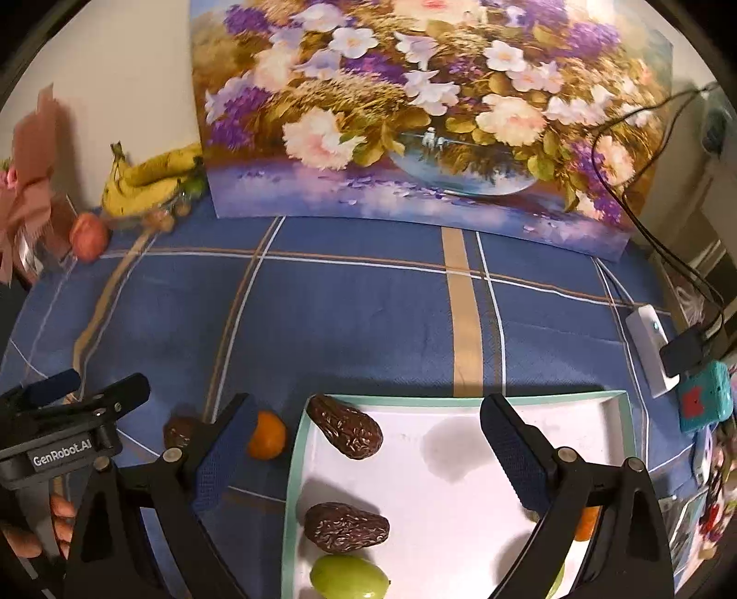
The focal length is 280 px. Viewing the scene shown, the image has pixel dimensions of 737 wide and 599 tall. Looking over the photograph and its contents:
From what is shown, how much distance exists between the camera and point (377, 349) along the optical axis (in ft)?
0.753

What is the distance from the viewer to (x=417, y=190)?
287 mm

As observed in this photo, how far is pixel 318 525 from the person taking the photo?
13.5 cm

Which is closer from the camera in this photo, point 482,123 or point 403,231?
point 482,123

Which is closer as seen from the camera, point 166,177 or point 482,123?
point 482,123

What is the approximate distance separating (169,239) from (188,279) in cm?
10.4

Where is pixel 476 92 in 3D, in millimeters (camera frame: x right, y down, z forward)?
(107, -218, 196)

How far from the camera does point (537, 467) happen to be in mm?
62

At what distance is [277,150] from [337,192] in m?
0.086

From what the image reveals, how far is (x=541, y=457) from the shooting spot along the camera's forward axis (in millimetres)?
64

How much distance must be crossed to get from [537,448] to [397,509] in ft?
0.464

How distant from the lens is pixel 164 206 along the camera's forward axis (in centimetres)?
28.5

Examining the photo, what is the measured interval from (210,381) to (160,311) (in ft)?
0.373

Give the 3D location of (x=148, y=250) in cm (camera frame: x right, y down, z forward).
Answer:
(-30.5, -9.2, 29.9)

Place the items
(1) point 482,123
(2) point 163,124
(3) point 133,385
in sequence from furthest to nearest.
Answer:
(2) point 163,124, (1) point 482,123, (3) point 133,385

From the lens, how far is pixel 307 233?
12.00 inches

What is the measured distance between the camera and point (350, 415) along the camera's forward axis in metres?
0.172

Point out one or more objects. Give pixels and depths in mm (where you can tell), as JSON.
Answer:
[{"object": "green grape", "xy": [349, 583]}, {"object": "white tray", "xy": [461, 466], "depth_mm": 183}, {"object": "flower painting", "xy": [415, 106], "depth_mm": 219}, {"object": "small orange fruit", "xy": [266, 441], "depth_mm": 170}]
